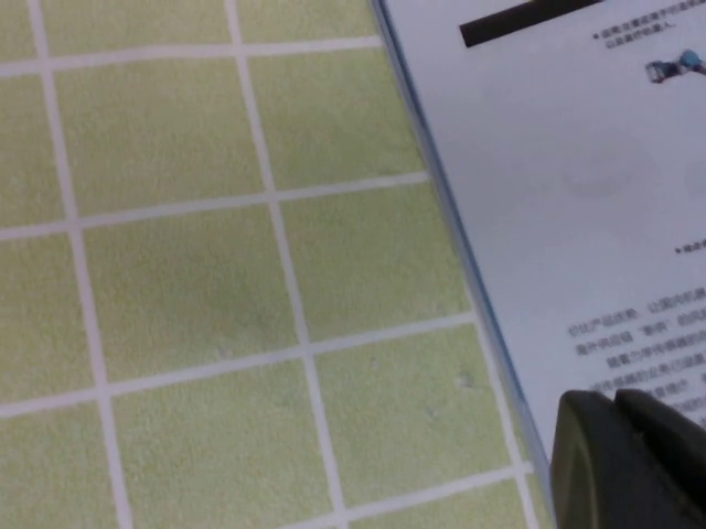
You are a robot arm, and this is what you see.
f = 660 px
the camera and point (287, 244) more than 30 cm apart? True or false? false
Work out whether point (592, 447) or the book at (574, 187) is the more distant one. the book at (574, 187)
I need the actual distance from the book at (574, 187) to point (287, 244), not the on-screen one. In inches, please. 3.9 in
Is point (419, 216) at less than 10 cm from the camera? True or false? false
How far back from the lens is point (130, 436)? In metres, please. 0.177 m
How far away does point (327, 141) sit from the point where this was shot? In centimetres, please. 21.0 cm
